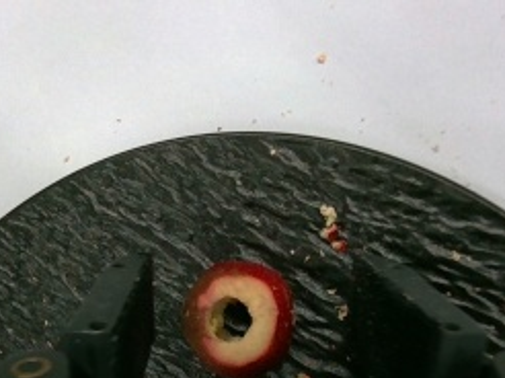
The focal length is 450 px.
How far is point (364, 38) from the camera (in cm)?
15.3
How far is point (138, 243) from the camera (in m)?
0.130
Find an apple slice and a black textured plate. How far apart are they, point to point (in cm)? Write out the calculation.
Apple slice: at (239, 319), depth ≈ 11.0 cm
Black textured plate: at (206, 200), depth ≈ 12.7 cm
Gap across the image ≈ 3.2 cm
Depth gap = 12.7 - 11.0 = 1.7 cm
Straight-line distance = √(gap across the image² + depth gap²) = √(3.2² + 1.7²) = 3.6 cm
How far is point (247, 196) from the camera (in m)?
0.125
